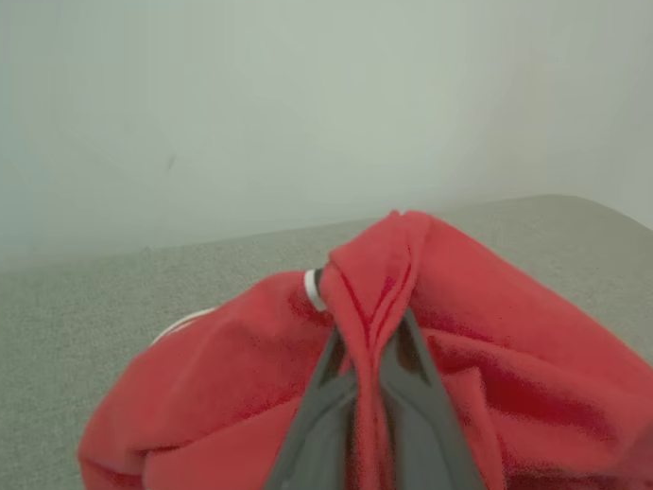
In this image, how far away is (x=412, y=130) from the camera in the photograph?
0.556m

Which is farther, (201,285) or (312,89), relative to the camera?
(312,89)

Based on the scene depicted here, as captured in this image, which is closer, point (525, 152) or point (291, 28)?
point (291, 28)

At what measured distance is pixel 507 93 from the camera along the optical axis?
59.6 centimetres

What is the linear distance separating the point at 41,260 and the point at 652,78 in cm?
87.0

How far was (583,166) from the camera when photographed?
2.459 ft

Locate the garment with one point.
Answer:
[375, 293]

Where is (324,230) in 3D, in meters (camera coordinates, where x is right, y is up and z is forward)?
(0.000, 0.011, 0.376)

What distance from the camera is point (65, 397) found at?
0.198 metres

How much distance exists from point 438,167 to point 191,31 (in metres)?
0.335

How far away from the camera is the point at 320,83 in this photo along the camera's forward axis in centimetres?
47.7

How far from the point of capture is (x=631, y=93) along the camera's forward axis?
2.323 ft

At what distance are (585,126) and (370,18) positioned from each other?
42.5cm

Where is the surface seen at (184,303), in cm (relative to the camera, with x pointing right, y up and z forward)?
(-7.9, -3.3, 26.6)

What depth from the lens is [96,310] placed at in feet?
0.826

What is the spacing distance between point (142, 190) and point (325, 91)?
20.1 cm

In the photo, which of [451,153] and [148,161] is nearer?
[148,161]

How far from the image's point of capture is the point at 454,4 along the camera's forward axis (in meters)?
0.501
